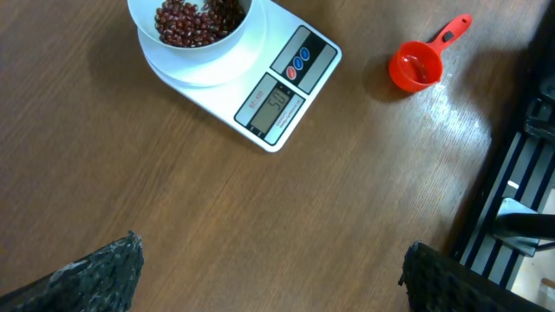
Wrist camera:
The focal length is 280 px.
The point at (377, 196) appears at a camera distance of 32 centimeters.
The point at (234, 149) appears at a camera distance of 33 centimeters.
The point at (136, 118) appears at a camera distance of 33 centimeters.
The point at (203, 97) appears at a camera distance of 31 centimeters.
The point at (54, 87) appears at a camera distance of 34 centimeters.
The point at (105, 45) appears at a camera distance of 35 centimeters.
